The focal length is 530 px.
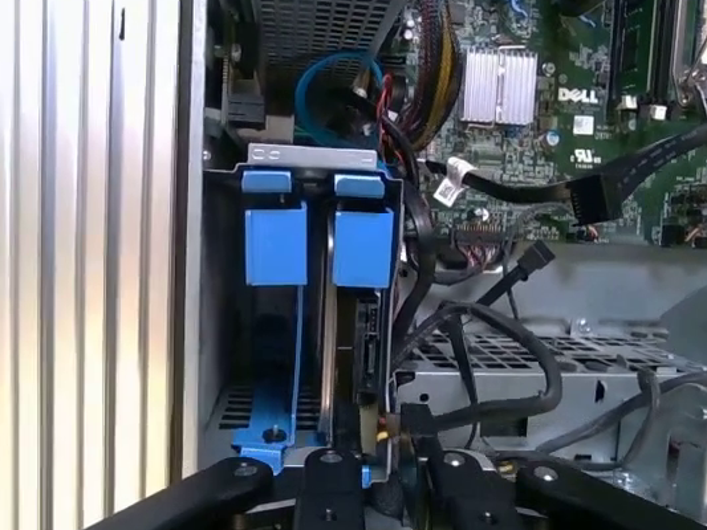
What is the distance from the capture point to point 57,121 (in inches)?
12.18

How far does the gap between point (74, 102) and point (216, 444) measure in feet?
0.751

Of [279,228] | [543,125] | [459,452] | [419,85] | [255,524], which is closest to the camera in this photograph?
[255,524]

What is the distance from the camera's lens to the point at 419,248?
0.218 meters

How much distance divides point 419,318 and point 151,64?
0.230 m

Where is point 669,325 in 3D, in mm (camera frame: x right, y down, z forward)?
(186, 36, 312)

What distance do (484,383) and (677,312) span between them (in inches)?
5.46

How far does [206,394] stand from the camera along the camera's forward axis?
21.8 centimetres

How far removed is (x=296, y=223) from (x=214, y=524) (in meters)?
0.102

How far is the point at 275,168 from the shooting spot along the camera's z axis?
17.8cm

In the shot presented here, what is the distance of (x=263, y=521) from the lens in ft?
0.339

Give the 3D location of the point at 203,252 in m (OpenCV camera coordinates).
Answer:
(-0.050, -0.004, 0.174)

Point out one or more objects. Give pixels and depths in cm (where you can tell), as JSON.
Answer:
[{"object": "vented power supply", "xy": [309, 17], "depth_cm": 19.1}, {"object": "silver heatsink", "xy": [499, 82], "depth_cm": 31.3}, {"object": "grey drive cage", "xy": [309, 154], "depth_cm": 17.7}, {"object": "blue cable", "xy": [337, 69]}, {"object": "disk", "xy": [364, 248], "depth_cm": 18.3}, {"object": "green motherboard", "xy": [576, 45], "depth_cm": 32.3}]

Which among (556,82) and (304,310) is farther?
(556,82)

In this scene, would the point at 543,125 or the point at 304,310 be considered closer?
the point at 304,310

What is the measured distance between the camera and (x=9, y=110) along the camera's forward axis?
305 mm

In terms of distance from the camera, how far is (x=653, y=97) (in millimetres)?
320

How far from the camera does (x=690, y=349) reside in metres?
0.295
